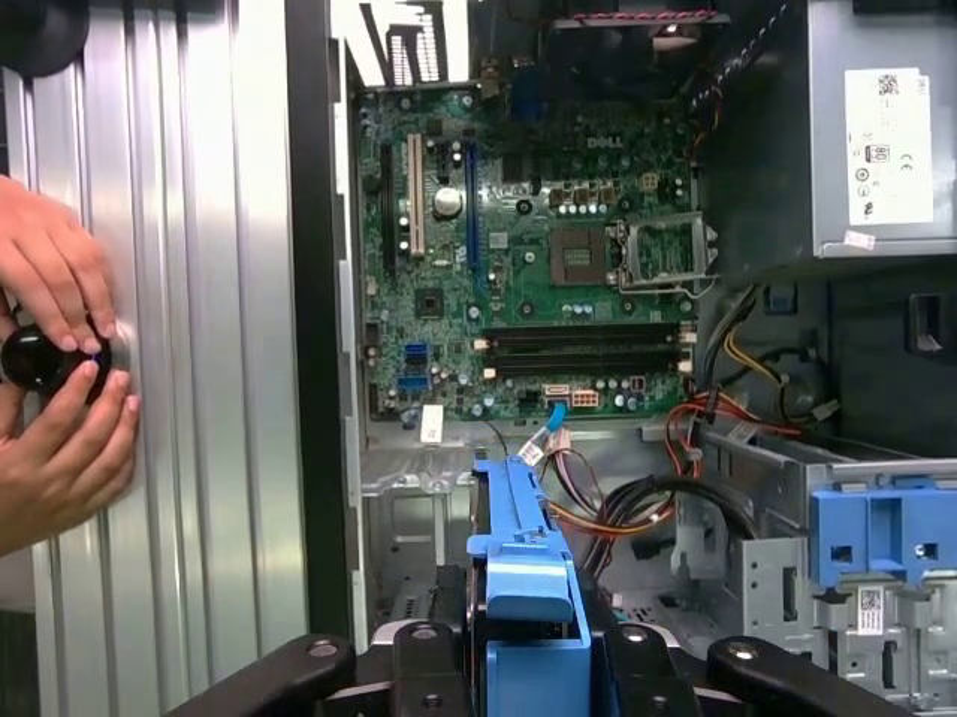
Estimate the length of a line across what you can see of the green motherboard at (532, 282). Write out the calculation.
Real span ≈ 21.7 cm
Opposite edges: (529, 120), (536, 415)
Apparent span = √((536 - 529)² + (415 - 120)²) = 295 px
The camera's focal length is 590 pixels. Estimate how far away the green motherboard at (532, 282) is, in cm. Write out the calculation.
Distance from the camera = focal length × real span / apparent span = 590 × 21.7 / 295 = 43.4 cm
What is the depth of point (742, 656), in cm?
10.3
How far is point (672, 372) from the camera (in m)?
0.438
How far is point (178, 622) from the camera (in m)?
0.458
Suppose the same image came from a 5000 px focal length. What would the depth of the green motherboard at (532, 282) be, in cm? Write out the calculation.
Distance from the camera = focal length × real span / apparent span = 5000 × 21.7 / 295 = 367.8 cm
